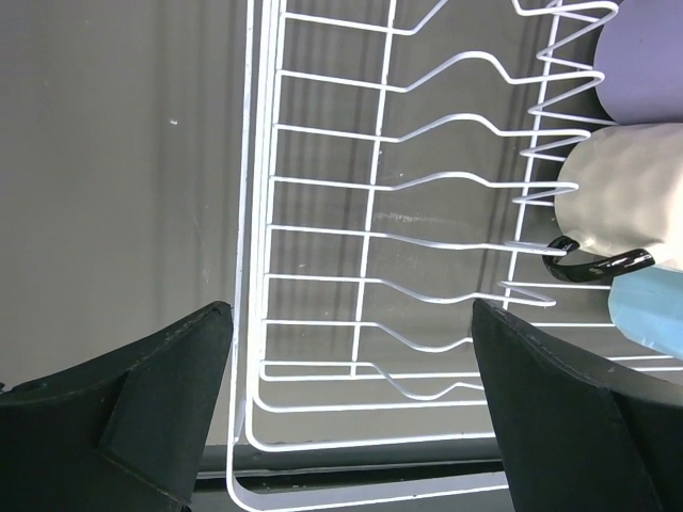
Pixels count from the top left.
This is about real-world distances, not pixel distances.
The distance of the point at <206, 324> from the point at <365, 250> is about 17.6 centimetres.
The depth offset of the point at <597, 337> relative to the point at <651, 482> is 29.6 centimetres.
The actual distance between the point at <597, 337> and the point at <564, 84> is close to 21.2 centimetres.
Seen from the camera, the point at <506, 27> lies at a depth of 27.4 centimetres.
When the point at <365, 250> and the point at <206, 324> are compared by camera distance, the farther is the point at <365, 250>.
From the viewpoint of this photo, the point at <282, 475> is 33.2 centimetres away.
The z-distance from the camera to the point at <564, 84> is 29.3 centimetres.
